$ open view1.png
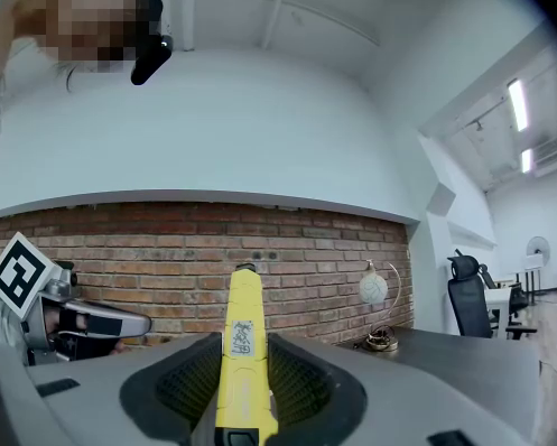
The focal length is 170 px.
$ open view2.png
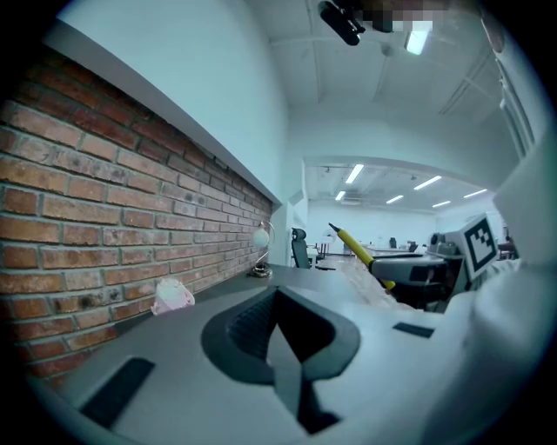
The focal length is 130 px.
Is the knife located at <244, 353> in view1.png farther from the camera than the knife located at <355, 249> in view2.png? nope
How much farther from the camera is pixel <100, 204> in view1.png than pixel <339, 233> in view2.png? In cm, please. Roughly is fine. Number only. 33
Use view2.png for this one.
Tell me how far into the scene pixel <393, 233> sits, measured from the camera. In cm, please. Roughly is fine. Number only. 516
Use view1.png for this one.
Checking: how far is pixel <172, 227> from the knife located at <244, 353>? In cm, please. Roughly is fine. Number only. 69
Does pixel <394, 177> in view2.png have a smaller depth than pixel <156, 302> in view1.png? nope
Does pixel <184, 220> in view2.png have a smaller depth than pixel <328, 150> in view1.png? yep
